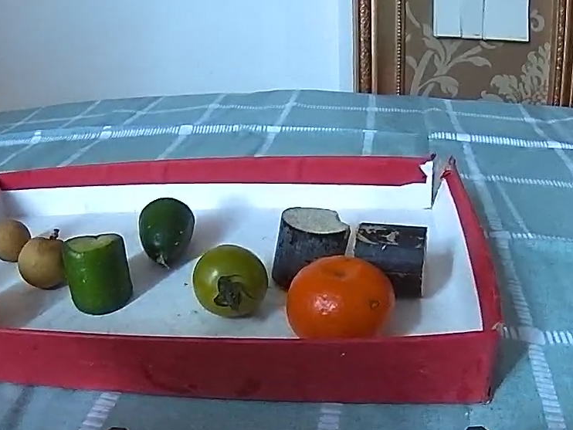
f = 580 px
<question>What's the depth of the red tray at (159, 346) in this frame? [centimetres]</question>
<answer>20.8 centimetres</answer>
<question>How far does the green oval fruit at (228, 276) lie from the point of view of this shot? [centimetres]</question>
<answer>25.6 centimetres</answer>
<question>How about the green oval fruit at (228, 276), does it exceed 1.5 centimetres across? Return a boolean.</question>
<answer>True</answer>
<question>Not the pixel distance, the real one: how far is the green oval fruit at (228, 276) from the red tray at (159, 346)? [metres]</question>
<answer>0.059 metres</answer>
